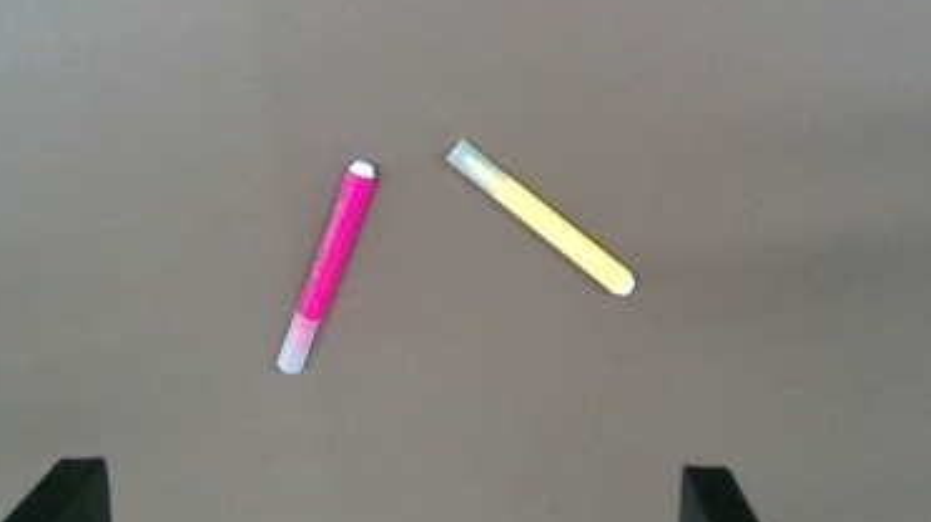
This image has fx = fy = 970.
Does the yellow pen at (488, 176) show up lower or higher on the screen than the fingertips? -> Higher.
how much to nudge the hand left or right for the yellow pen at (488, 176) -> Right by 2.6 centimeters.
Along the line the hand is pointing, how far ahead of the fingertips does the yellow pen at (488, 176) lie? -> 39.9 centimeters.
